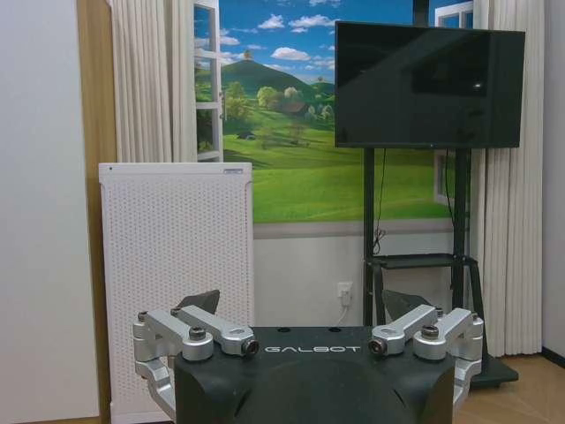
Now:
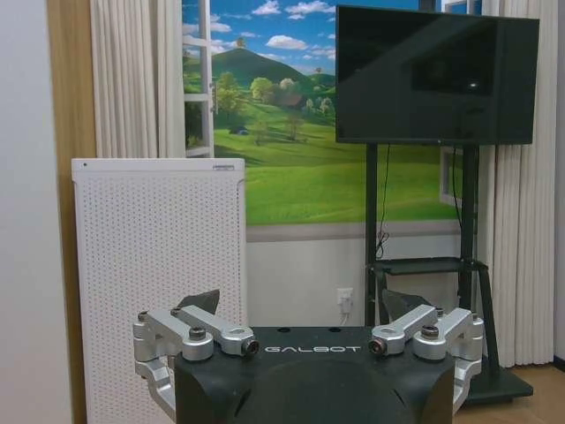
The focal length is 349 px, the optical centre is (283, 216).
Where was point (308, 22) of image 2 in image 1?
[310, 35]
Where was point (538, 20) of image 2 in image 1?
[524, 33]
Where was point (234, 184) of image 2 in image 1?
[242, 185]
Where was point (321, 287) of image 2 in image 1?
[323, 281]
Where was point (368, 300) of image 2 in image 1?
[366, 293]
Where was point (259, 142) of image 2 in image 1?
[265, 146]
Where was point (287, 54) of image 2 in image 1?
[291, 64]
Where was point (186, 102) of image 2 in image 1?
[198, 110]
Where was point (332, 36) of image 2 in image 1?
[332, 48]
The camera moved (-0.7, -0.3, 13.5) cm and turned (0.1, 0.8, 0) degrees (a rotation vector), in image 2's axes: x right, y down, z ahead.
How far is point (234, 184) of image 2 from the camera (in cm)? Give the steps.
Same point in image 1: (242, 185)
Lens distortion: small
Without the rotation = (242, 185) rotated by (-0.1, -0.8, 0) degrees = (237, 186)
Shift in x = 237 − 234 = 3 px, too small to triangulate
Estimated depth ≈ 119.8 cm
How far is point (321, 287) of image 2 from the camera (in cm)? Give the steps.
Same point in image 1: (323, 281)
Lens distortion: small
Without the rotation = (323, 281) rotated by (-0.1, -0.8, 0) degrees = (318, 282)
Shift in y = 282 − 287 = -5 px, too small to triangulate
Estimated depth ≈ 181.4 cm
